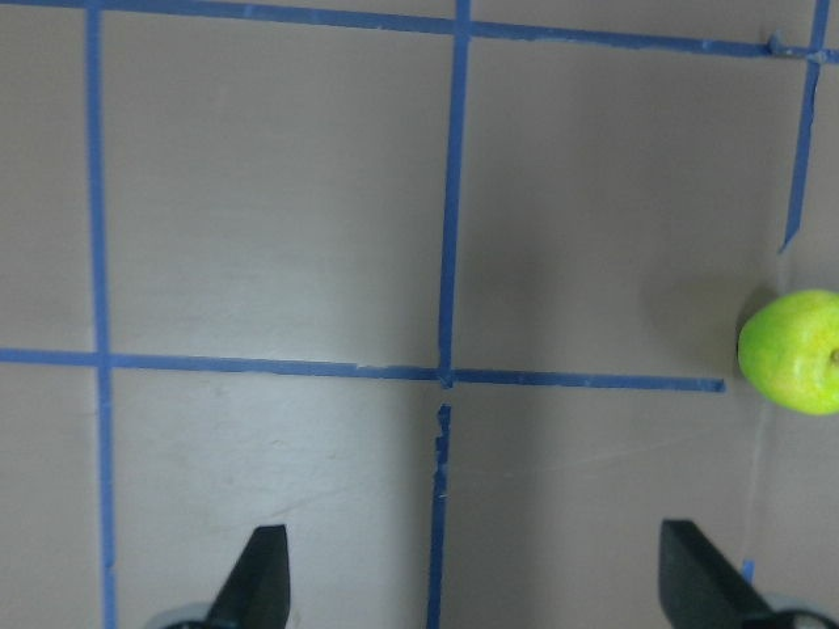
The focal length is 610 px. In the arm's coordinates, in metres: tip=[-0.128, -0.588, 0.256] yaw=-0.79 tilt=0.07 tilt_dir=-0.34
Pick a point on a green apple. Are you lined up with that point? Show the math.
Green apple: pixel (788, 346)
Spot straight below the gripper: (418, 367)
Offset right in the picture ≈ 0.233 m
Offset up in the picture ≈ 0.015 m
Picture right, in the arm's axes = (cos(yaw), sin(yaw)) = (cos(-0.79), sin(-0.79)) = (0.704, -0.710)
Picture up, in the arm's axes = (-sin(yaw), cos(yaw)) = (0.710, 0.704)
Move = offset right * picture right + offset up * picture up = 0.233 * (0.704, -0.710) + 0.015 * (0.710, 0.704) = (0.175, -0.155) m
Target = tip + move = (-0.128, -0.588) + (0.175, -0.155) = (0.047, -0.743) m
Length of the move = sqrt(0.175^2 + (-0.155)^2) = 0.234 m
Lined up (within 0.02 m)? 0.234 >= 0.02, so no
